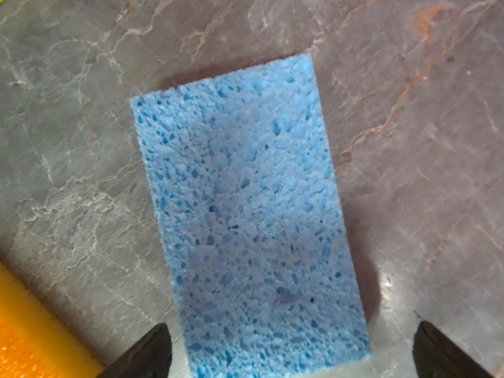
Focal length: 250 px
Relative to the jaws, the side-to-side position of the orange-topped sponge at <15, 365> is 113 millimeters left.
